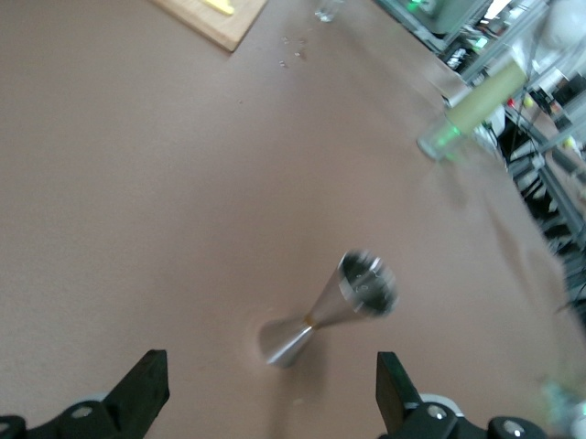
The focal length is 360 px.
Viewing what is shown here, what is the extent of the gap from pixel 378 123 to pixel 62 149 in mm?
588

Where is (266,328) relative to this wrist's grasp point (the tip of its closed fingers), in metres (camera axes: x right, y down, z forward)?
(-0.014, 0.027, 0.138)

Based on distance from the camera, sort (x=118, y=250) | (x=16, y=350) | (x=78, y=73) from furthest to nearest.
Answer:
(x=78, y=73) → (x=118, y=250) → (x=16, y=350)

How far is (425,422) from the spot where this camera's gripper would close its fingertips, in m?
0.081

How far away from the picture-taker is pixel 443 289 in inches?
19.79

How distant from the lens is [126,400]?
0.115m

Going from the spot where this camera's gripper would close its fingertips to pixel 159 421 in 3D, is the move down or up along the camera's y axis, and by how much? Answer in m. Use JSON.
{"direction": "down", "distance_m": 0.062}

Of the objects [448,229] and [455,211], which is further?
[455,211]

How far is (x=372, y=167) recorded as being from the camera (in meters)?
0.596

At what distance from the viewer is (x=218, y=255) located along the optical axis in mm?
318

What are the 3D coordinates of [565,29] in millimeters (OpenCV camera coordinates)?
(653, -470, 856)

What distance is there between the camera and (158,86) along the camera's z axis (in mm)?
405

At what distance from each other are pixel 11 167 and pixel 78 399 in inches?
6.83

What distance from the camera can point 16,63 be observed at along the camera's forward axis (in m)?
0.313

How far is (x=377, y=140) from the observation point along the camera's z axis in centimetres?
67.8

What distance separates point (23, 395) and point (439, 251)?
20.75 inches

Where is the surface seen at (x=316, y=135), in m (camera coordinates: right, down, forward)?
(0.031, -0.136, 0.550)

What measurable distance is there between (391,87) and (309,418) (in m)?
0.877

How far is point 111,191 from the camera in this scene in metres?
0.293

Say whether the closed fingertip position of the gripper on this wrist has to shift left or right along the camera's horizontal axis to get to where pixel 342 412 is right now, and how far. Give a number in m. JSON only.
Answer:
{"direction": "right", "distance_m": 0.050}

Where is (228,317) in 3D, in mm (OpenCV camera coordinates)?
(-55, 77, 288)

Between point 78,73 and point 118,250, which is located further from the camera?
point 78,73

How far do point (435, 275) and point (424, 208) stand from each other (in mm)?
152

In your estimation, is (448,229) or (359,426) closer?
(359,426)

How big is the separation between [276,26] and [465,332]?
66.3 centimetres

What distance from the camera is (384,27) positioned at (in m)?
1.380

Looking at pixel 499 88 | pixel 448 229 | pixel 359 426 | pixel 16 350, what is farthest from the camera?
pixel 499 88
